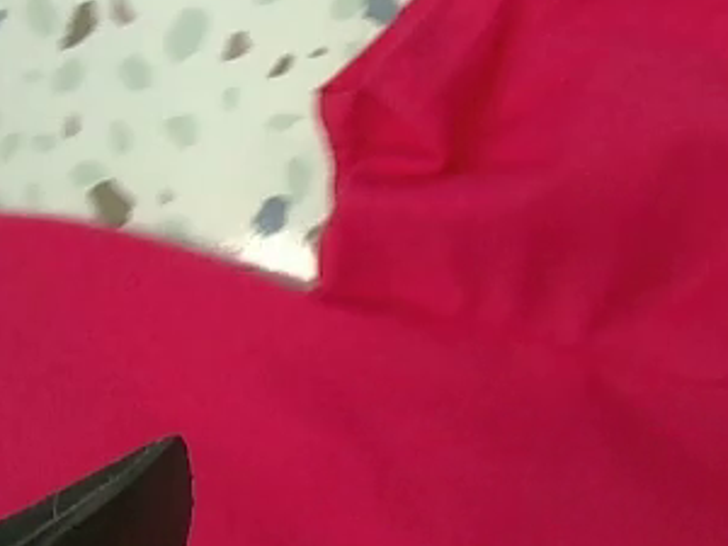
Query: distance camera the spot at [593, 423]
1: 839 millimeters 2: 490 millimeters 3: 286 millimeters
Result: 3: 286 millimeters
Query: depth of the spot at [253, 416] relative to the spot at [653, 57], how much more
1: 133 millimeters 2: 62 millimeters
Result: 2: 62 millimeters
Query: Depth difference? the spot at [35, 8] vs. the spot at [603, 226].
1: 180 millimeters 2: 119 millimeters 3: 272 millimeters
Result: 2: 119 millimeters
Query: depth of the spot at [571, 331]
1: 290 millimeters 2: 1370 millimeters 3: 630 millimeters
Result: 1: 290 millimeters
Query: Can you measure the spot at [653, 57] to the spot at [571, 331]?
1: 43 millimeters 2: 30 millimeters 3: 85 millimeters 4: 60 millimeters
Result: 3: 85 millimeters
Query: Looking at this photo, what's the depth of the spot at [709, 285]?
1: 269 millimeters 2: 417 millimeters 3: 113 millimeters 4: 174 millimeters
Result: 1: 269 millimeters
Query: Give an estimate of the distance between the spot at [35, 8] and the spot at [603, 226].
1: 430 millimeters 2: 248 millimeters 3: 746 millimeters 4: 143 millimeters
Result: 2: 248 millimeters
